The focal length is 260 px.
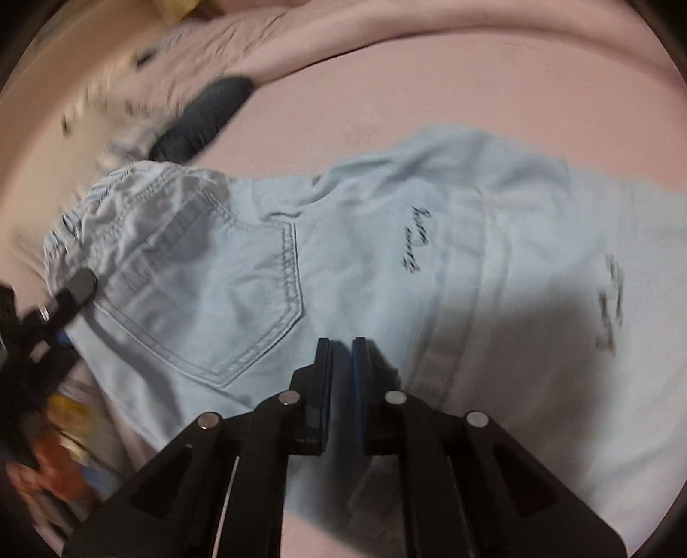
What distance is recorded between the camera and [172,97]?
533 millimetres

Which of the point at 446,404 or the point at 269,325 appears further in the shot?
the point at 269,325

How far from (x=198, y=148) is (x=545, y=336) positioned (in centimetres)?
51.7

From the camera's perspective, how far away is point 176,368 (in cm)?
13.2

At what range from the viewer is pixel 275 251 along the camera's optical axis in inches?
5.99

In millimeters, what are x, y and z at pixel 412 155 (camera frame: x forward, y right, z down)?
(132, 37, -70)

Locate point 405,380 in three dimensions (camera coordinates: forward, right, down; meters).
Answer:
(0.099, 0.024, 0.039)

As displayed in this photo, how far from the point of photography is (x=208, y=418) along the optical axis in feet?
0.209

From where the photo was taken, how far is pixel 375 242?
13.1 centimetres

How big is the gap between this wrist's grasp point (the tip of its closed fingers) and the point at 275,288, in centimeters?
5.2

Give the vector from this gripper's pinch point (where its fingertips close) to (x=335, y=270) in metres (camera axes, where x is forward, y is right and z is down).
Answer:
(0.004, -0.006, -0.042)

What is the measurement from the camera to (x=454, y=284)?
105 millimetres

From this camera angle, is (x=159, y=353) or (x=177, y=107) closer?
(x=159, y=353)

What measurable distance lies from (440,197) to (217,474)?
14.7cm

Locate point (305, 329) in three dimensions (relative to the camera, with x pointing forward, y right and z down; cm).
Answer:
(12.8, -1.9, 2.4)

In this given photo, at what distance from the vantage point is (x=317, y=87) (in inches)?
10.61

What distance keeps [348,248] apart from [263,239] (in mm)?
59

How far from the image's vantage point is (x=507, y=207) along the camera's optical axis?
11.1 cm

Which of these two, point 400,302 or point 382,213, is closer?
point 400,302

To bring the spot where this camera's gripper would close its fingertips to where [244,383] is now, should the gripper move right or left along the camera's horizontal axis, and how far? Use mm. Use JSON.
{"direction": "left", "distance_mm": 53}

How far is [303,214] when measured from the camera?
157 millimetres

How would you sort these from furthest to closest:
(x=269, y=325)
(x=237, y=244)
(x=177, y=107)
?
(x=177, y=107) → (x=237, y=244) → (x=269, y=325)

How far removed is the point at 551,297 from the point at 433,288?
0.176 feet

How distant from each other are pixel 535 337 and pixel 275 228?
15.3 cm

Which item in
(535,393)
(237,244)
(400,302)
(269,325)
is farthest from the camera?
(237,244)

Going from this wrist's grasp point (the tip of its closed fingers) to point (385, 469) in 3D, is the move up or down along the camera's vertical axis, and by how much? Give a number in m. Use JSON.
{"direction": "down", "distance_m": 0.037}
